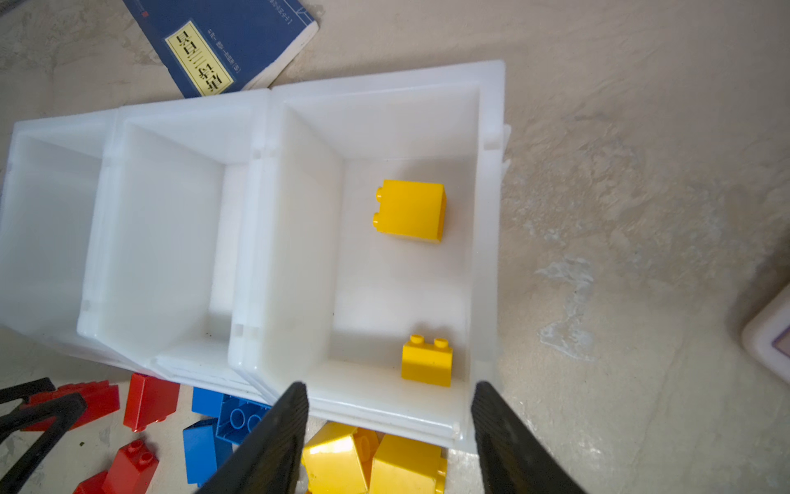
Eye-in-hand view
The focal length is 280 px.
**If a flashlight at the blue book were aimed straight at the yellow block at (410, 215), which way across the photo would its beam point, left or right?**
right

**Would the horizontal pixel coordinate of the centre be larger than that of the blue book?**
yes

**Numbering them 1 and 2 from the right in this photo, which gets number 1, the blue brick at (207, 451) or the yellow block at (410, 215)?**
the yellow block

**If a depth image from this camera shows near things brighter, would the yellow block at (410, 215) appear darker than the blue book?**
no

**Which way should a virtual pan shift the view, right or left, so that the red lego at (152, 402) drifts toward the edge?**
right

**Suppose the blue brick at (207, 451) were carried across to the other side of the gripper. Would the gripper then be to the right of it, as the camera sees it?**
no

